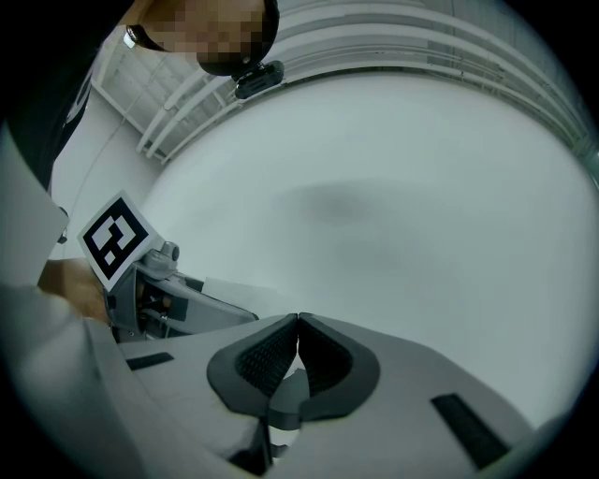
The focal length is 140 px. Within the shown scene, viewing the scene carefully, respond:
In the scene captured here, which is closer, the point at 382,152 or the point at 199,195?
the point at 382,152

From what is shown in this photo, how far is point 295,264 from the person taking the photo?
0.238 m

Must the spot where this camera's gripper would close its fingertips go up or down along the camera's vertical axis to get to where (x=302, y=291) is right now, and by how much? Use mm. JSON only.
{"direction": "down", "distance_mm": 30}

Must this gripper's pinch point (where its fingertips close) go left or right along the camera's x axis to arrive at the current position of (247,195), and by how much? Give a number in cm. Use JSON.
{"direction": "left", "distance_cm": 13.0}

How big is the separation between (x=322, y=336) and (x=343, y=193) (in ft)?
0.788

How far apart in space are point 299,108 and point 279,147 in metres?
0.323

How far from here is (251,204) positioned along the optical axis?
0.326 meters

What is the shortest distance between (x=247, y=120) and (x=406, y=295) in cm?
108.2

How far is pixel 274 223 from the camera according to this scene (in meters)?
0.280

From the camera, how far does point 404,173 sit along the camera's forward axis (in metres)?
0.226

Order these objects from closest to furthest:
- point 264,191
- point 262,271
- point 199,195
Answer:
point 262,271
point 264,191
point 199,195

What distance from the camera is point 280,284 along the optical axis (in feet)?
0.766

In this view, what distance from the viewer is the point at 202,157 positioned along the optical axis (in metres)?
0.683

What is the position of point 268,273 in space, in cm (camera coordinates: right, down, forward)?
(-5.8, 6.1, 24.8)

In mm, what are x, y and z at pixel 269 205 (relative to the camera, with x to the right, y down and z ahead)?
(-69, -76, 304)

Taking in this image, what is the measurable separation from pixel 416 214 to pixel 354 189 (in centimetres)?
11.8

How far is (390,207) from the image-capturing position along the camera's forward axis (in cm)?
21.5

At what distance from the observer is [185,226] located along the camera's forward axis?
1.359 feet

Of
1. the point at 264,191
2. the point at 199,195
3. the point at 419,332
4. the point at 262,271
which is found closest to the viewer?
the point at 419,332

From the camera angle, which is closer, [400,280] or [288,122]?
[400,280]

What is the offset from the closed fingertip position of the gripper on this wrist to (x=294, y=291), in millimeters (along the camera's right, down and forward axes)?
(-3, 32, 116)

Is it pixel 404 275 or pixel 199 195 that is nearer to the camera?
pixel 404 275

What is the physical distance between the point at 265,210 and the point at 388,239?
9.70 inches

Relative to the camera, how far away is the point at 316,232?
0.802 ft

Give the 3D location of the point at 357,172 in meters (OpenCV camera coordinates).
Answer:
(0.117, -0.137, 0.261)

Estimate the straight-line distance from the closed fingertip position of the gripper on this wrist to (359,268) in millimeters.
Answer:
138

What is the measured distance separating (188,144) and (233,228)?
1792 mm
